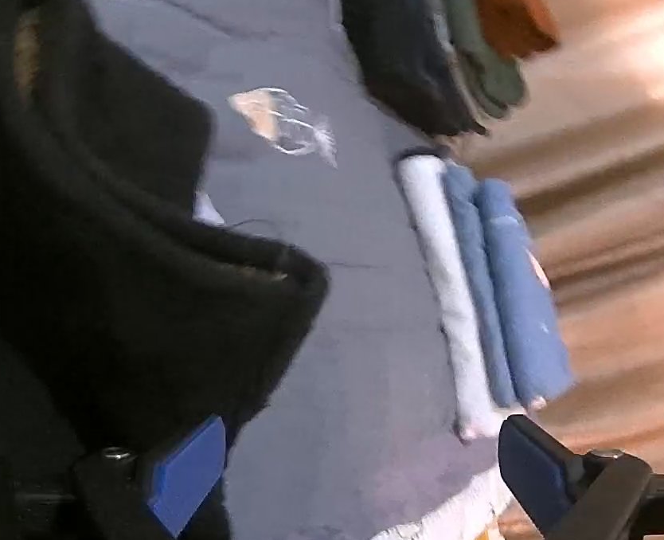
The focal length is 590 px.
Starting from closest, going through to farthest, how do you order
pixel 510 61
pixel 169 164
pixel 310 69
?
1. pixel 169 164
2. pixel 310 69
3. pixel 510 61

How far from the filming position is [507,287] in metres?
0.58

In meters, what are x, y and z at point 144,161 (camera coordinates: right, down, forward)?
(-0.072, -0.042, 0.218)

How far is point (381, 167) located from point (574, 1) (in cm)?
119.1

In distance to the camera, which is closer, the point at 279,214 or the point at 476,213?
the point at 279,214

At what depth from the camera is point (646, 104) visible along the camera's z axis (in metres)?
1.29

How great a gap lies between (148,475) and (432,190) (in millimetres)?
538

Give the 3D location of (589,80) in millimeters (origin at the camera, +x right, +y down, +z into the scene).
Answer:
(648, -484, 1362)

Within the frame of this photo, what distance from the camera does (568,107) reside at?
1387 mm

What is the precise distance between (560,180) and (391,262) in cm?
101.0

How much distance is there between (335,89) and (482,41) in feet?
0.60

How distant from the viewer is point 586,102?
4.480 feet

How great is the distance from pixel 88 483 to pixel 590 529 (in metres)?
0.07

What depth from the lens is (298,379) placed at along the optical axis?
341mm

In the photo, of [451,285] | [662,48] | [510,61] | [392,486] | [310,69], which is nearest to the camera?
[392,486]

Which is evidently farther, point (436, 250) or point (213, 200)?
point (436, 250)

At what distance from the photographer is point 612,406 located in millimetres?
1260

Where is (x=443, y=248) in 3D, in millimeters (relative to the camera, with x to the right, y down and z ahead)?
(112, -22, 593)

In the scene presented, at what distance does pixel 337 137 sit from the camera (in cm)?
50.2

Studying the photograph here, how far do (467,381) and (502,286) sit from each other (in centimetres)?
10.2

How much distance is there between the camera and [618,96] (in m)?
1.32

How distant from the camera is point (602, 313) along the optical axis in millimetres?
1294

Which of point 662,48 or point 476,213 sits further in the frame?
point 662,48
